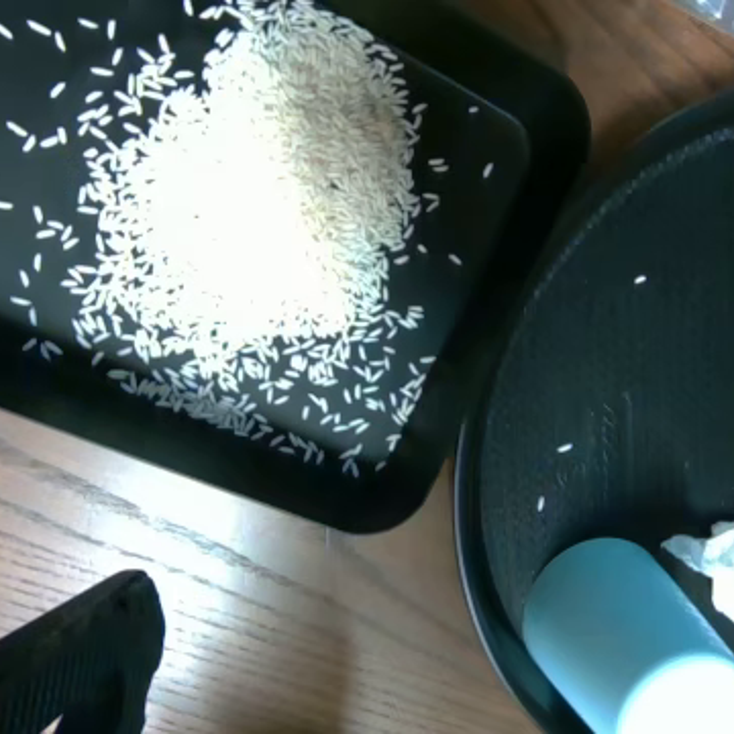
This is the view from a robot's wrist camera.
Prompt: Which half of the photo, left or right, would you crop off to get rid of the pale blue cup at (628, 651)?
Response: right

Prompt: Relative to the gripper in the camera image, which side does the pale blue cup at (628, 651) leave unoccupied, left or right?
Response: left

